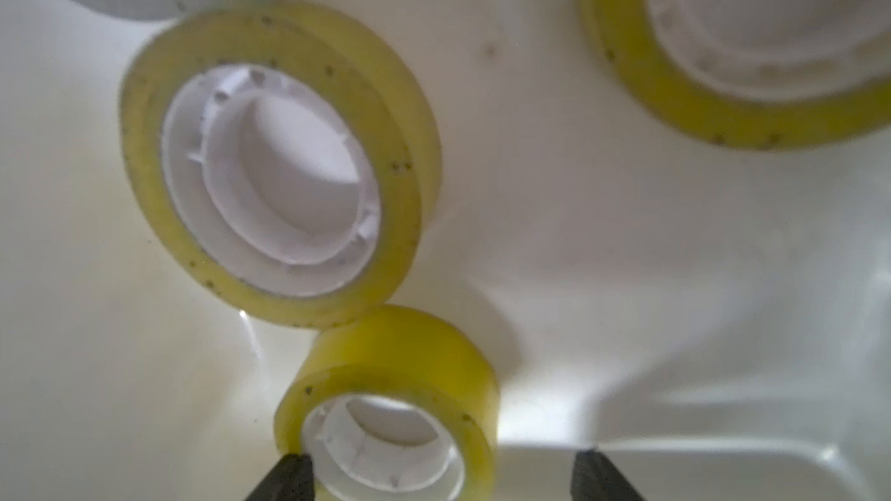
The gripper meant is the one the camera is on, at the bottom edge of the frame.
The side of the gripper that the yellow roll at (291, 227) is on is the left.
